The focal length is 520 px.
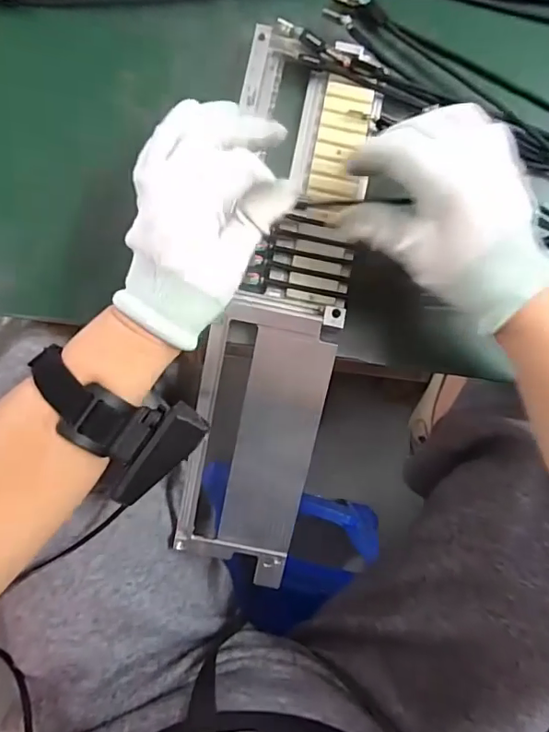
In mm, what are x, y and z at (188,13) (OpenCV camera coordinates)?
(-64, -261, 387)

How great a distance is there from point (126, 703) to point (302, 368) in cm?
28.2

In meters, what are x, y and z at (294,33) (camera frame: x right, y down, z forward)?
(0.014, -0.235, 0.370)

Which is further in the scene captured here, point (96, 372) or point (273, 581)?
point (273, 581)

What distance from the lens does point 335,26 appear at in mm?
375

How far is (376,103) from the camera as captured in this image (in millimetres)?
377

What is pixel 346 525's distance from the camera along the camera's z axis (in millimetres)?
957

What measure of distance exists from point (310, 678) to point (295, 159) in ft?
1.322

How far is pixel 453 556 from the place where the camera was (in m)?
0.401

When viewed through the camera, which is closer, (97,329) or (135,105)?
(97,329)

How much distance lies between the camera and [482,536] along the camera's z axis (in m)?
0.382

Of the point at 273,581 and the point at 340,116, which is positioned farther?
the point at 273,581

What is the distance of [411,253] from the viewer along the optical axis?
0.297 m

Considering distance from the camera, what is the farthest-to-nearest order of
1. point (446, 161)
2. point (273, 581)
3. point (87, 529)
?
point (273, 581) → point (87, 529) → point (446, 161)

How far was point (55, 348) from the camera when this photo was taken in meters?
0.320

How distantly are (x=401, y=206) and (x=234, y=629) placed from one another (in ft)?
1.236

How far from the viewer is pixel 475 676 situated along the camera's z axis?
38.2 centimetres

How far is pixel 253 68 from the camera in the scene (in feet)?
1.205

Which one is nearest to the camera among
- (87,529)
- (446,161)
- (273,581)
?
(446,161)

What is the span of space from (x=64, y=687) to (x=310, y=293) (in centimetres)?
34.1

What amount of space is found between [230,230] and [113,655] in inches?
12.50

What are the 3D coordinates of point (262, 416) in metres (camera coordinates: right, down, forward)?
(-0.008, 0.036, 0.372)

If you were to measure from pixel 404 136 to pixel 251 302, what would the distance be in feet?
0.458
